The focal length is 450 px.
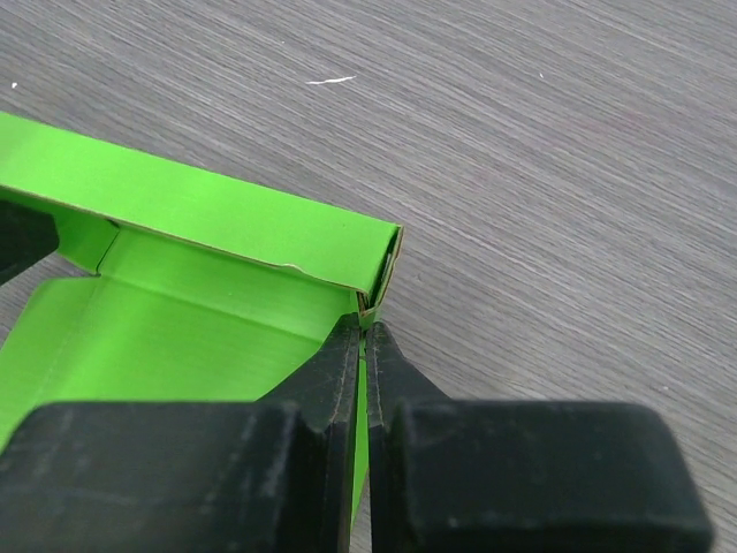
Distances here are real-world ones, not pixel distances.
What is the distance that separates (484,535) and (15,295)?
23.2 centimetres

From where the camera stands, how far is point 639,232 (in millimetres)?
217

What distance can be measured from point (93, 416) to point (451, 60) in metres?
0.251

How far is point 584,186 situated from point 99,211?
208 millimetres

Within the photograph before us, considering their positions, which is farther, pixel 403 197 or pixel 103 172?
pixel 403 197

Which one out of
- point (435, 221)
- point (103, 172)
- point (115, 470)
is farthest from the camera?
point (435, 221)

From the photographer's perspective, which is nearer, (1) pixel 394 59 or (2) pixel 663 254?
(2) pixel 663 254

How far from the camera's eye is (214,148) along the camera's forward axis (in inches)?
8.64

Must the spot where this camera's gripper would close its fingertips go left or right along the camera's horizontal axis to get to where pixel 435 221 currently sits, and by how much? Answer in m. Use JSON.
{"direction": "right", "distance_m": 0.034}

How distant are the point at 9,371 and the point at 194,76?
0.524 feet

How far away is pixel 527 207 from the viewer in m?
0.218

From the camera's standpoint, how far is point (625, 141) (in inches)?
9.10

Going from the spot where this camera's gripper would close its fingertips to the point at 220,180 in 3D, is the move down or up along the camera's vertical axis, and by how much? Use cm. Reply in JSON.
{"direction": "up", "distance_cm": 4.4}

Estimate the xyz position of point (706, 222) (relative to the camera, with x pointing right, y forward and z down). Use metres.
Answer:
(0.166, 0.220, -0.026)

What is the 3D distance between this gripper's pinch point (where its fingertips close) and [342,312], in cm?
4.1

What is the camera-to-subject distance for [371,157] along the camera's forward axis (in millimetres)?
222

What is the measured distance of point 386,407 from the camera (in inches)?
3.11

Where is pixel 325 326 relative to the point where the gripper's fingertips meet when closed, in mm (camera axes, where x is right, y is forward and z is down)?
(-16, 39, 3)

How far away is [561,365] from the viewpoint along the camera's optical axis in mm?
197

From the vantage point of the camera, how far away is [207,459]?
0.032 meters

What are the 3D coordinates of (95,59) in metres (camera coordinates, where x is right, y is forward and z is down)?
(-0.143, 0.231, -0.112)

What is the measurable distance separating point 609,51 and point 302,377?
257 millimetres

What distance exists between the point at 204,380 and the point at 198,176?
94 millimetres

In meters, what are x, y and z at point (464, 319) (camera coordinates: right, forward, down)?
(0.042, 0.201, 0.019)

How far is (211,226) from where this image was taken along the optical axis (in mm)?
117

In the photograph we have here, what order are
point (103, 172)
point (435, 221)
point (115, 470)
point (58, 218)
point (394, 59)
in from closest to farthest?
point (115, 470) < point (103, 172) < point (58, 218) < point (435, 221) < point (394, 59)

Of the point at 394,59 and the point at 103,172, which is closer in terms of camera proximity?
the point at 103,172
